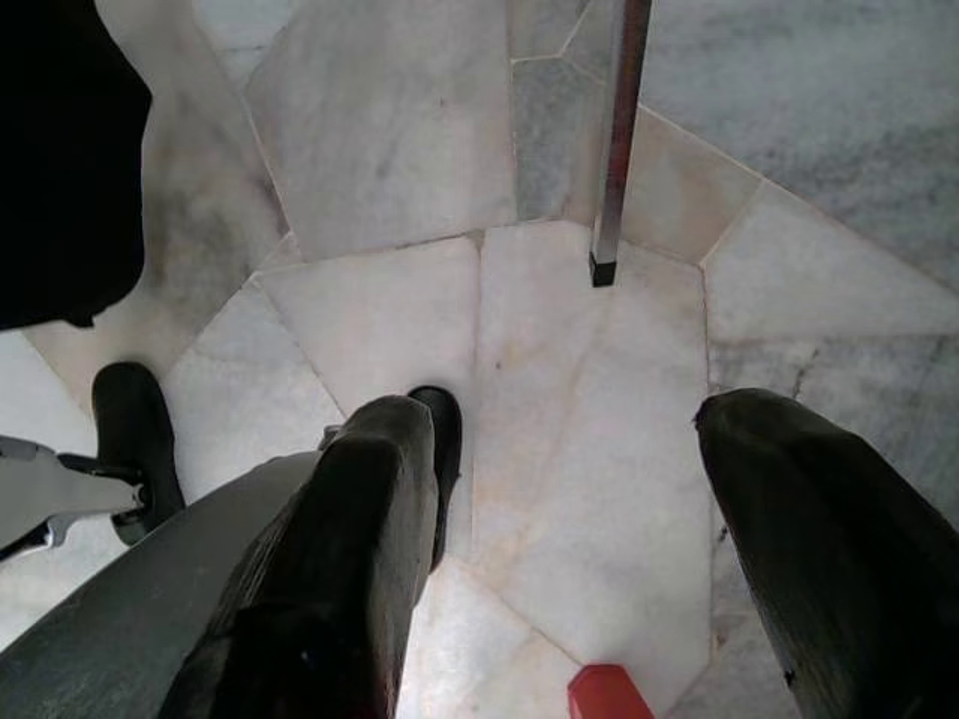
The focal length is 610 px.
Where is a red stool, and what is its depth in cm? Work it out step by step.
Location: (604, 692)
Edge pixels: (568, 692), (639, 692)
Size in the image = 639 - 568 = 71 px
Physical size: about 7.1 cm
Depth = focal length * physical size / size in the image = 610 * 7.1 / 71 = 61.0 cm
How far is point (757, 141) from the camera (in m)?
0.642
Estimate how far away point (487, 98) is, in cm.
63.7
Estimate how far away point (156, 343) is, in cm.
64.7
